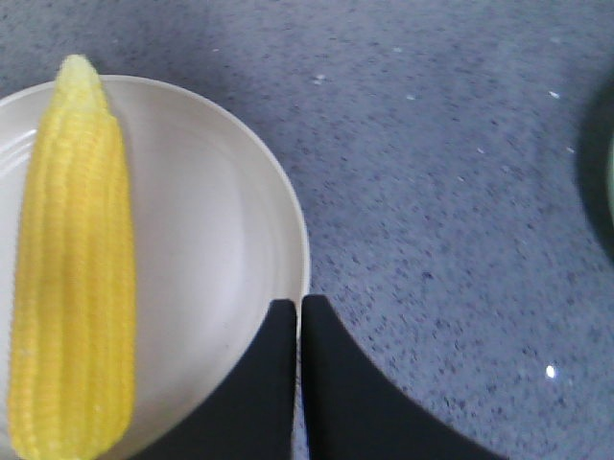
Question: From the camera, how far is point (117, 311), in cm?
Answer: It's roughly 20.7 centimetres from the lens.

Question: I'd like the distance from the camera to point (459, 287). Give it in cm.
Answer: It's about 25.5 centimetres away.

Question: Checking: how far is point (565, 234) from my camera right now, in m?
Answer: The depth is 0.269 metres.

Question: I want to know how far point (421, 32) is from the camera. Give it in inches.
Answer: Roughly 11.5 inches.

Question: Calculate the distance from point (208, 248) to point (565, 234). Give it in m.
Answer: It comes to 0.199 metres.

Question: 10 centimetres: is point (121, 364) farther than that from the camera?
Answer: yes

